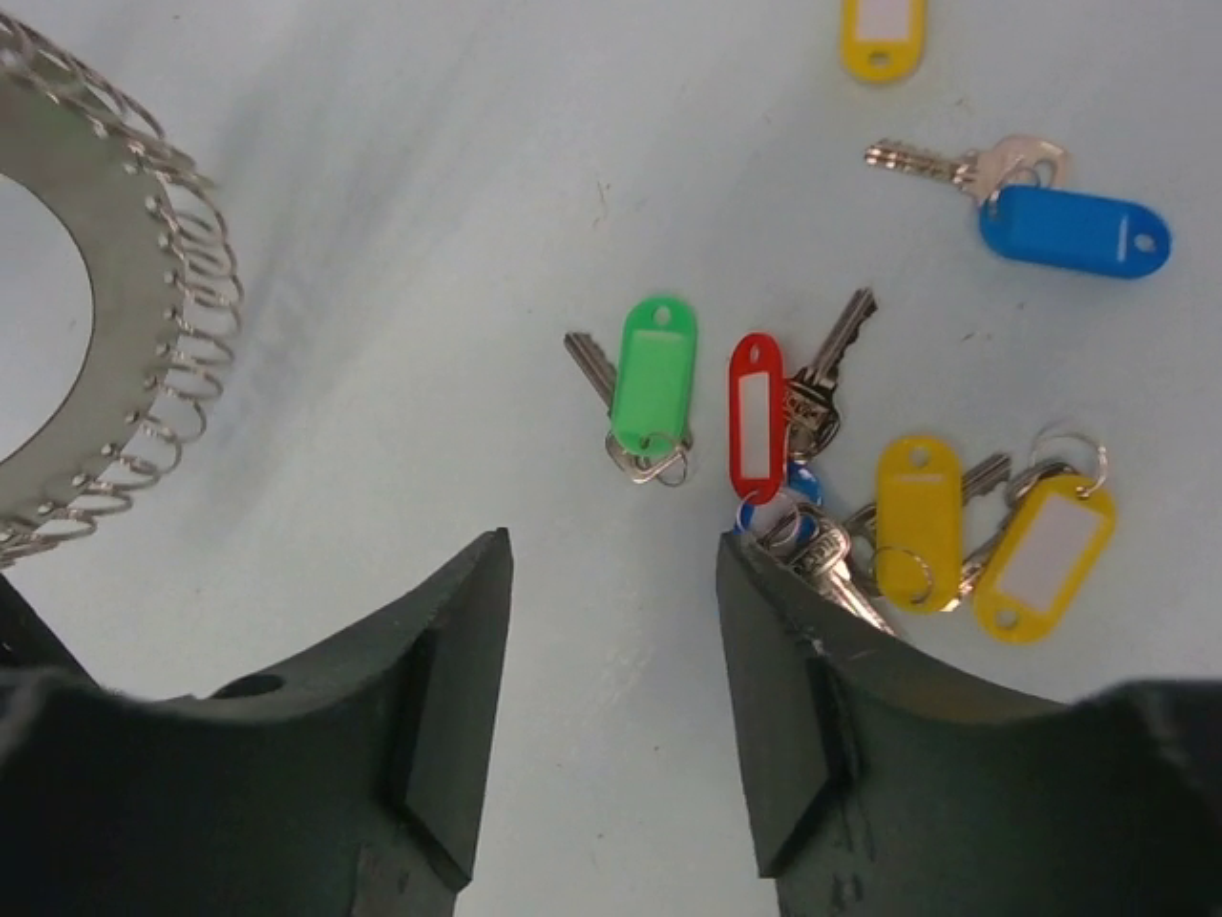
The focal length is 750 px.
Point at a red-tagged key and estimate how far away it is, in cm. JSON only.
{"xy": [757, 363], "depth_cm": 21.2}
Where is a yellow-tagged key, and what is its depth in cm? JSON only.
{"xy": [1058, 533], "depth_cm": 19.4}
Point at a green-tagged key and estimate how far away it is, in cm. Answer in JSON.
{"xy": [659, 329], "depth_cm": 22.7}
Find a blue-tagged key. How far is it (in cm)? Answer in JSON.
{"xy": [1110, 237], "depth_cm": 19.1}
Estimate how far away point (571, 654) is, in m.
0.23
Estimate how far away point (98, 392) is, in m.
0.21
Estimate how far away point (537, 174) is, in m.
0.24
